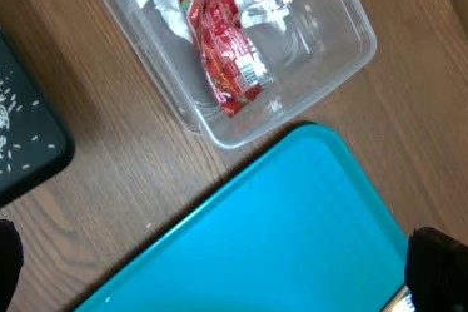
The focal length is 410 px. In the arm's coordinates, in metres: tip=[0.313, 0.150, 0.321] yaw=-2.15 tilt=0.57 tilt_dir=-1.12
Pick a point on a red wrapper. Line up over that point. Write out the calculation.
Red wrapper: at (224, 48)
Where the gripper would land: (111, 139)
Offset right in the image ~ 0.100 m
Offset up in the image ~ 0.090 m
Image right, in the arm's axes = (cos(yaw), sin(yaw)) = (cos(-2.15), sin(-2.15)) = (-0.547, -0.837)
Image up, in the arm's axes = (-sin(yaw), cos(yaw)) = (0.837, -0.547)
Move = offset right * image right + offset up * image up = 0.100 * (-0.547, -0.837) + 0.090 * (0.837, -0.547) = (0.021, -0.133) m
Goal = tip + move = (0.313, 0.150) + (0.021, -0.133) = (0.334, 0.017) m
Distance to move = sqrt(0.021**2 + (-0.133)**2) = 0.135 m
Already lined up (within 0.02 m)? 0.135 >= 0.02, so no
